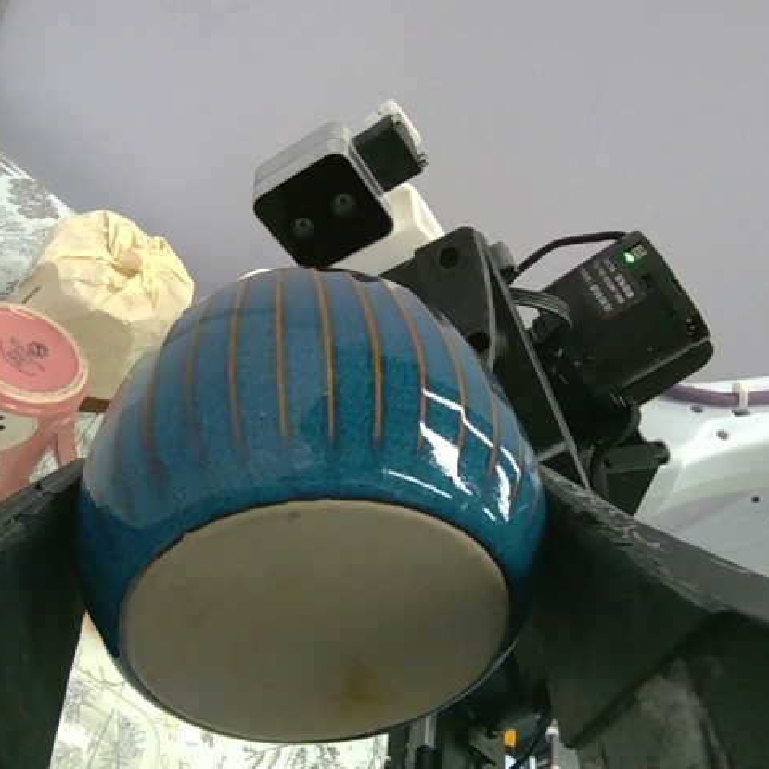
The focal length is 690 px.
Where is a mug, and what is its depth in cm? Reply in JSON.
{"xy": [311, 500], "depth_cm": 10.2}
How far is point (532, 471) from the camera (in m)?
0.12
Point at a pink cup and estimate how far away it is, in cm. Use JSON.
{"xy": [0, 388], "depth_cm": 37.0}
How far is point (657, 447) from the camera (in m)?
0.34
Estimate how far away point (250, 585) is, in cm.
10.8
